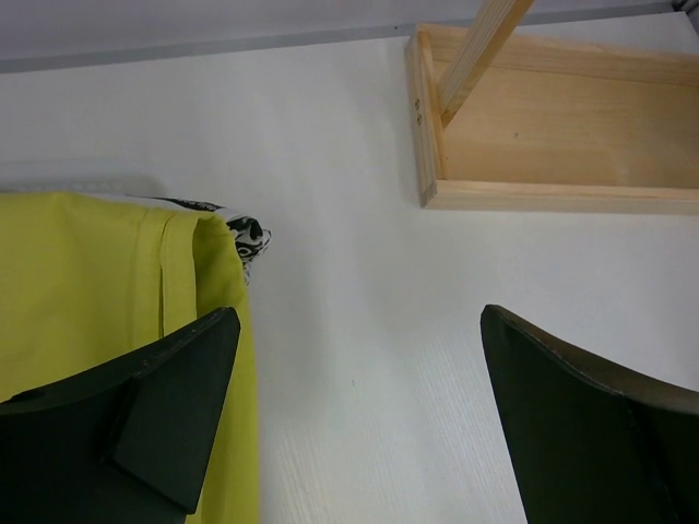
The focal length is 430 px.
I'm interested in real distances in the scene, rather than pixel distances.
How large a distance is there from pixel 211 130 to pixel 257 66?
109 mm

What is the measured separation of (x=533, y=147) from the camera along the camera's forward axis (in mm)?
579

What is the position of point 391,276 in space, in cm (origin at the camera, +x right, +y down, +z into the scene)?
(4.2, 1.6, 49.2)

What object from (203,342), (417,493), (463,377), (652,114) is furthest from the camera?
(652,114)

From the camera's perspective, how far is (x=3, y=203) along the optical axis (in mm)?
233

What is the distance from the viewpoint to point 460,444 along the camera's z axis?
456mm

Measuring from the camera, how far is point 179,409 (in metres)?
0.104

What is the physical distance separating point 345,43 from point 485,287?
370mm

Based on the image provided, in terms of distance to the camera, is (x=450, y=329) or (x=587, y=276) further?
(x=587, y=276)

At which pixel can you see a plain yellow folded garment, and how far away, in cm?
[87,273], 22.5 cm

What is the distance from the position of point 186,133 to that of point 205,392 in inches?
17.29

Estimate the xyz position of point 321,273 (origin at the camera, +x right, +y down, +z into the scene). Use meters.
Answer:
(-0.037, 0.012, 0.475)

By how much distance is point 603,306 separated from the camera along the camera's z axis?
0.539 meters

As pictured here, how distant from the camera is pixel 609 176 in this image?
59.3 cm

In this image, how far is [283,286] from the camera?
463 millimetres

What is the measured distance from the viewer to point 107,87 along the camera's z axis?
1.585 ft

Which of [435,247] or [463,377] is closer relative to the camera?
[463,377]

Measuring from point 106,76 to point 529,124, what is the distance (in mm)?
538
